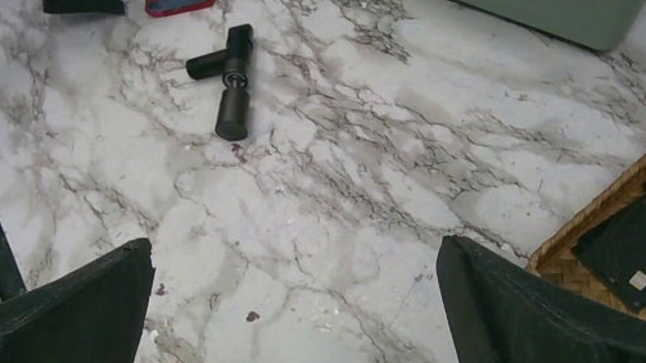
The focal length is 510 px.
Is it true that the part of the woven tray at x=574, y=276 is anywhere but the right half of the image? no
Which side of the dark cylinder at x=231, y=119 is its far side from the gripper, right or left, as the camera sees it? left
